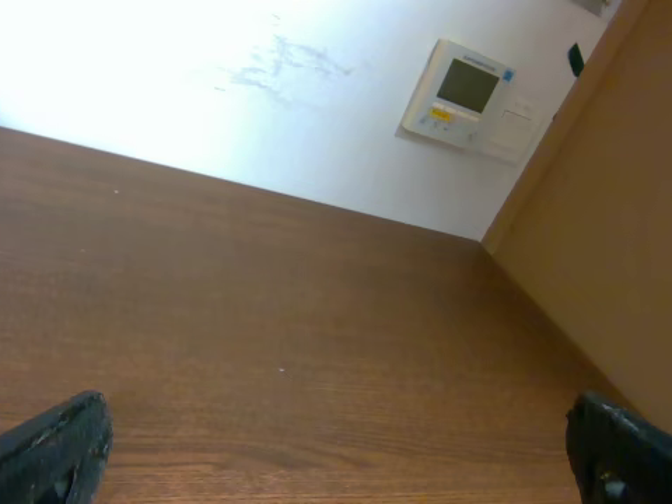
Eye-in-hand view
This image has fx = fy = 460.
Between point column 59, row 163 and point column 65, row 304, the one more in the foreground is point column 65, row 304.
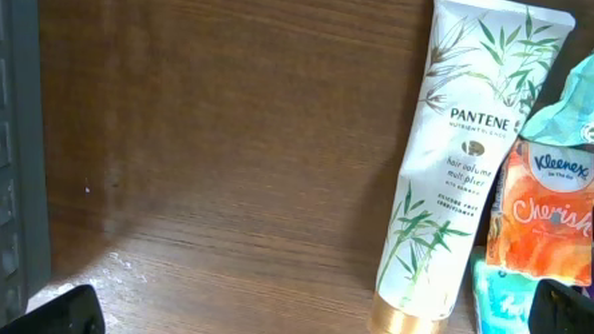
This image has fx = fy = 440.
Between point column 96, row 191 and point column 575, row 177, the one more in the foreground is point column 575, row 177.
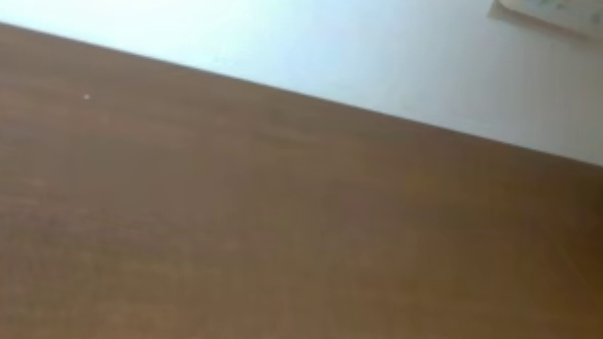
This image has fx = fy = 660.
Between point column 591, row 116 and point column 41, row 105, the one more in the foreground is point column 41, row 105.
